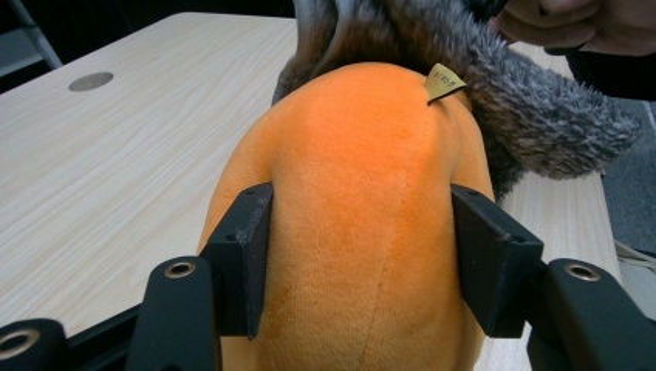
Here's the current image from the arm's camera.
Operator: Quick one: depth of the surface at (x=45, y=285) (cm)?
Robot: Approximately 19.6 cm.
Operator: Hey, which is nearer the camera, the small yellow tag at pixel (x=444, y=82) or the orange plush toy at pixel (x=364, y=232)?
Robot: That would be the orange plush toy.
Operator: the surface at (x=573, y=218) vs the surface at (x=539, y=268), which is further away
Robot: The surface at (x=573, y=218), it's more distant.
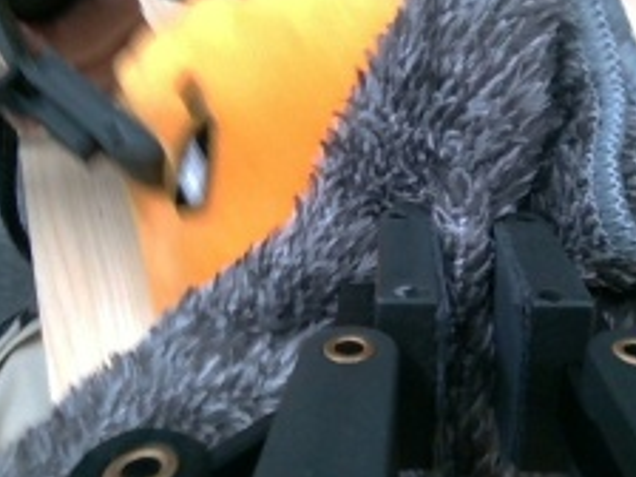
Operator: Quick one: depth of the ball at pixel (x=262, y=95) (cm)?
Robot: Approximately 12.5 cm.
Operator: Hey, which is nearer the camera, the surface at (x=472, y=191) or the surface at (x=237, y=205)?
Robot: That would be the surface at (x=472, y=191).
